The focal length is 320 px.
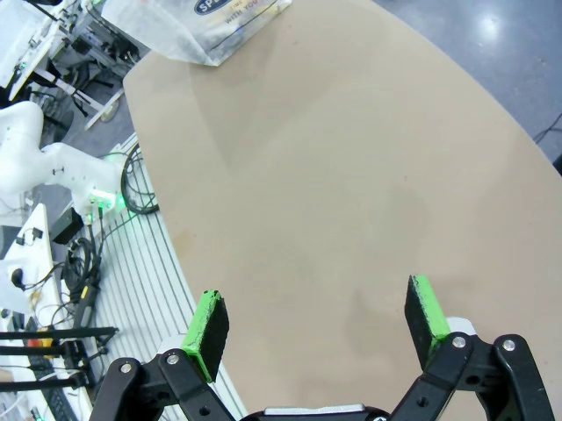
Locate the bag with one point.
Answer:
(203, 23)

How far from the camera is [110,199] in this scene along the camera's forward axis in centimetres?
77.7
